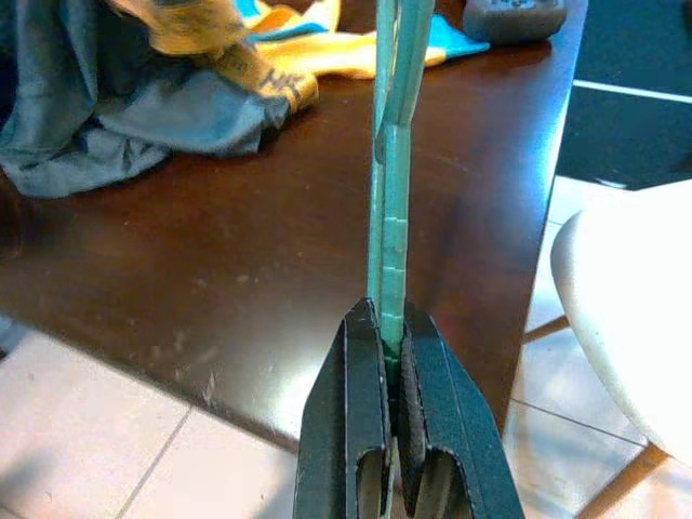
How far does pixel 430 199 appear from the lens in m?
0.272

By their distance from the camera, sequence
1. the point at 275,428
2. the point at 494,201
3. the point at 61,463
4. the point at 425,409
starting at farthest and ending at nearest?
the point at 61,463 > the point at 494,201 > the point at 275,428 > the point at 425,409

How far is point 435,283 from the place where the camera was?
0.228m

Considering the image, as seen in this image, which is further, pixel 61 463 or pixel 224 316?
pixel 61 463

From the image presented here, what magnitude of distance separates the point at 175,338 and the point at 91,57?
0.195 metres

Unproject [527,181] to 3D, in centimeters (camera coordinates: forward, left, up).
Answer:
(27.3, -11.5, 4.5)

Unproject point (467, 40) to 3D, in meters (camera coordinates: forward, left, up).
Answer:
(0.400, -0.114, 0.196)

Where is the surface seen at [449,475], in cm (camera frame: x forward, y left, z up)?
(6.6, -1.6, -3.4)

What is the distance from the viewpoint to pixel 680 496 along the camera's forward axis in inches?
28.81

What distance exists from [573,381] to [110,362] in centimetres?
91.5

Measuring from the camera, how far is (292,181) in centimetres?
28.8

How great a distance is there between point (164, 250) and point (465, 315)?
0.173 metres

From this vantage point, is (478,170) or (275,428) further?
(478,170)

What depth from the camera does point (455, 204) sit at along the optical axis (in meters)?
0.267

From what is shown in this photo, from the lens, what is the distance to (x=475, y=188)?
27.4 cm

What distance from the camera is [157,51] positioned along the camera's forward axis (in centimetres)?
31.3

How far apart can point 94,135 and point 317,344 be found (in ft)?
0.735

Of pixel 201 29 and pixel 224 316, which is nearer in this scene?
pixel 224 316

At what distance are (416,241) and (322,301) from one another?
66mm

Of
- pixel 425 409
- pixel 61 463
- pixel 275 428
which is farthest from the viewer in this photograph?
pixel 61 463

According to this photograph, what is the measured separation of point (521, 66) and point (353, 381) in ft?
1.227

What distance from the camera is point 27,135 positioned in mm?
281

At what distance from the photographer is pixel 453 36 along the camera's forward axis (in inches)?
16.09
